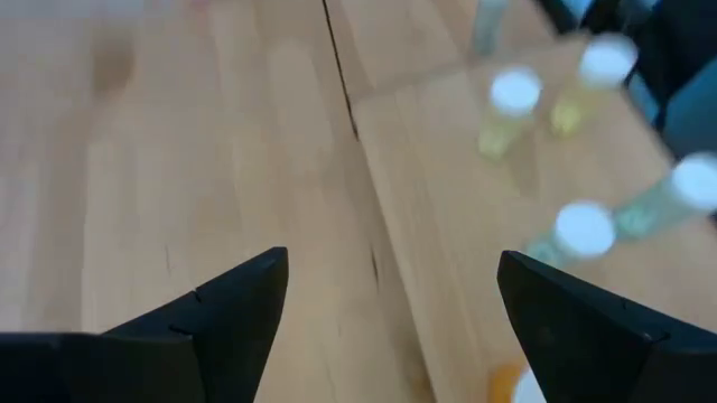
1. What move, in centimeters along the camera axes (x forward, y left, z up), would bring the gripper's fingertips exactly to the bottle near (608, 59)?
(9.3, -12.9, 10.1)
